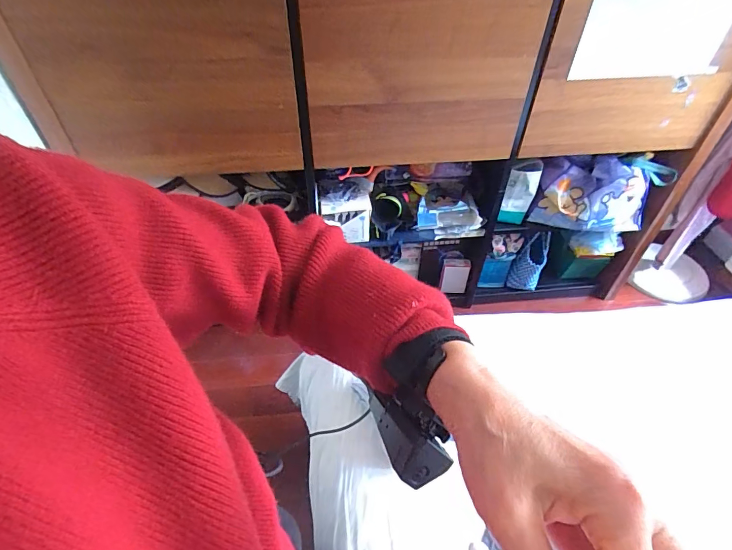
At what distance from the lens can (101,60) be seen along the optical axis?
3.223 ft

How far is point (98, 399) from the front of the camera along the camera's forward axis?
0.176 meters

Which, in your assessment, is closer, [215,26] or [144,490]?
[144,490]

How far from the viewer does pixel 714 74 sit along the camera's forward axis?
115.3 cm

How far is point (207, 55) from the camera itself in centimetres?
99.2

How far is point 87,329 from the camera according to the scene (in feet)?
0.575

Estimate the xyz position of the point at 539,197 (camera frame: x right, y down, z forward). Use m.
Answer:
(0.652, -0.292, 1.506)

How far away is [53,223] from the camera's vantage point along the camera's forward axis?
0.175 meters

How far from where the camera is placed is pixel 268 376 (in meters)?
1.646

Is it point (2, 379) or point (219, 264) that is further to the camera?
point (219, 264)

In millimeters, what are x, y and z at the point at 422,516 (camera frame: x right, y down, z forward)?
(99, 426, 707)

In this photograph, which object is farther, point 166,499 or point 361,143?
point 361,143

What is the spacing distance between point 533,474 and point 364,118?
1101mm

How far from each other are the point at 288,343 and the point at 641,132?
1.429m

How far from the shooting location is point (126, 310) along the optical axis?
0.600ft

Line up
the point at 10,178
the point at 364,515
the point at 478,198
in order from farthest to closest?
the point at 478,198
the point at 364,515
the point at 10,178

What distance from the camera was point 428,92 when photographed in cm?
110.1

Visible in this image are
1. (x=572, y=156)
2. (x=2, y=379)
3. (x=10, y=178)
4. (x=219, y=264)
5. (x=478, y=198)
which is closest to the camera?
(x=2, y=379)

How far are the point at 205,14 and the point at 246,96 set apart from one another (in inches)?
7.57

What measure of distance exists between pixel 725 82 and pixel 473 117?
0.744 m

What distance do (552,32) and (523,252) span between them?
88.6cm

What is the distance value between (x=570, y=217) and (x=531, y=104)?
52.8 cm

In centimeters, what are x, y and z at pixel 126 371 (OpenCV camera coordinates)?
(-10.8, 4.4, 18.1)
